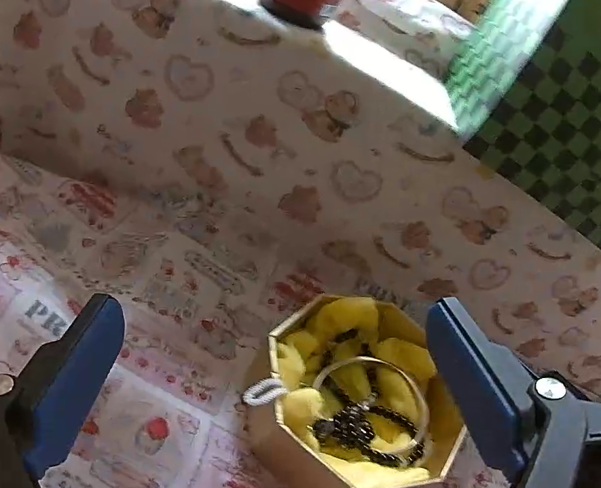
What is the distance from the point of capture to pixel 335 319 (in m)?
0.246

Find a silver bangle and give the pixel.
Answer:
[413, 386]

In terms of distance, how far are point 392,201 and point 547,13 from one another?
161 mm

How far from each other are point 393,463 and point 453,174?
0.592 ft

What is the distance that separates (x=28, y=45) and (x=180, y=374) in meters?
0.276

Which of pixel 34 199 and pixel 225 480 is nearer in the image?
pixel 225 480

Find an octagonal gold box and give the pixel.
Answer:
[342, 465]

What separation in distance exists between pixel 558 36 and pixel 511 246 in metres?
0.161

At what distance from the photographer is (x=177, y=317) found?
0.232m

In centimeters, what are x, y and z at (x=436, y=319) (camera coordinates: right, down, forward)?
(3.7, 2.1, 10.8)

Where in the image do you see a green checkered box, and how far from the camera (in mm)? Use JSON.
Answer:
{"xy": [587, 126], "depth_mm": 194}

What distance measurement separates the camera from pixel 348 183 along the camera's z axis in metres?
0.282

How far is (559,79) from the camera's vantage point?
0.182 m

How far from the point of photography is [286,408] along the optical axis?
18.1 centimetres

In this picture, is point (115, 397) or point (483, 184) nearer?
point (115, 397)

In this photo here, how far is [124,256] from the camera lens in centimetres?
25.0

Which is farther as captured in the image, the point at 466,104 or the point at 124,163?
the point at 124,163

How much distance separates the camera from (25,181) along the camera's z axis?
0.256 meters

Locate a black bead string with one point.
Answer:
[359,421]

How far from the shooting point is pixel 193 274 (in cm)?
25.7

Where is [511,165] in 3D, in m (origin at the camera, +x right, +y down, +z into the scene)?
(0.126, -0.043, 0.223)
